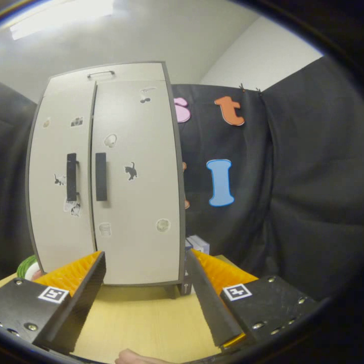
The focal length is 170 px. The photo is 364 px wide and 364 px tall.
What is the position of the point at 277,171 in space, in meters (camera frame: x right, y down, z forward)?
(0.696, -0.086, 1.022)

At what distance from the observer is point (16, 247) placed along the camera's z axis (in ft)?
1.435

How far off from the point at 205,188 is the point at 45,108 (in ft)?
3.091

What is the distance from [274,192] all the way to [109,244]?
110.1cm

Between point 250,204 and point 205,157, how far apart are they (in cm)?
47.2

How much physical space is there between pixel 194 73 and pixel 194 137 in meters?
1.825

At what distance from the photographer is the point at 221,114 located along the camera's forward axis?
3.363ft

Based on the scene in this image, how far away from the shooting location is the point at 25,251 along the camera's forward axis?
0.476 metres

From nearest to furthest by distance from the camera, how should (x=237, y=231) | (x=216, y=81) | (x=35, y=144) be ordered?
(x=35, y=144) → (x=237, y=231) → (x=216, y=81)

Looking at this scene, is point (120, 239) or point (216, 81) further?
point (216, 81)

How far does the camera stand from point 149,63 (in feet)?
1.675

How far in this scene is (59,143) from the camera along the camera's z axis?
37.6cm

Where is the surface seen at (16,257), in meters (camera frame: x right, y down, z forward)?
(-0.838, 0.467, 0.415)

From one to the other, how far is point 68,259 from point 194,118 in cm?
108.0

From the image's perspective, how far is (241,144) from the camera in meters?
1.030

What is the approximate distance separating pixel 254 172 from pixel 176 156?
743 millimetres

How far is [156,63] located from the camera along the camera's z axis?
0.518 meters

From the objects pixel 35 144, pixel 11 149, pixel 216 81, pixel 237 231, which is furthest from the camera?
pixel 216 81

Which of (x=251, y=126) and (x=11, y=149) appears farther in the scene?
(x=251, y=126)

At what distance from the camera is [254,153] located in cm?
103.0

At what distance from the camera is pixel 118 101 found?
0.457m

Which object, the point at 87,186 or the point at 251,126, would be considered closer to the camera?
the point at 87,186

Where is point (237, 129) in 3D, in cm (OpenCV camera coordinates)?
(39.7, -40.6, 103.0)
